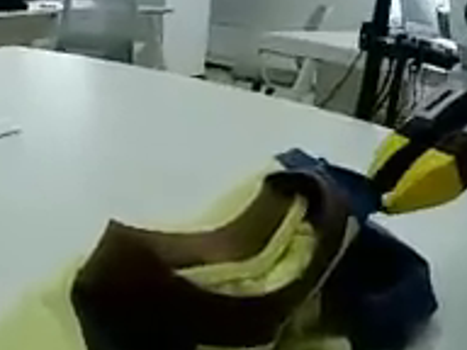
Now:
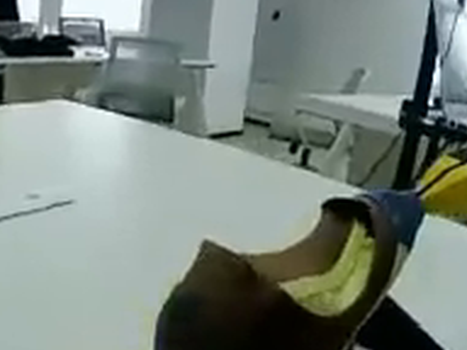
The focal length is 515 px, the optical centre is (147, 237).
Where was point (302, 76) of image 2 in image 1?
[263, 16]
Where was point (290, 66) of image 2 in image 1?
[250, 8]
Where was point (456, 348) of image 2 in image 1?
[426, 250]
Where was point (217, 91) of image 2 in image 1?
[176, 36]
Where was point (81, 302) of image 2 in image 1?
[24, 222]
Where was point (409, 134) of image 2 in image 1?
[371, 54]
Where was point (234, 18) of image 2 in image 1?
out of view
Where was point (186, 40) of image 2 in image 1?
out of view
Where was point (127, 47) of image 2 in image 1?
out of view
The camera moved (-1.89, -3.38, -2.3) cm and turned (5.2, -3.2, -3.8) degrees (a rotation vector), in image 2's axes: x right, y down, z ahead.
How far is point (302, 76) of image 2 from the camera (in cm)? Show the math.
Match in image 1: (263, 16)
Lens distortion: too large to triangulate
Depth by eye ~ 475.6 cm
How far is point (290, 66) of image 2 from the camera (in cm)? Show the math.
Match in image 1: (250, 8)
Lens distortion: too large to triangulate
Depth by eye ~ 480.1 cm
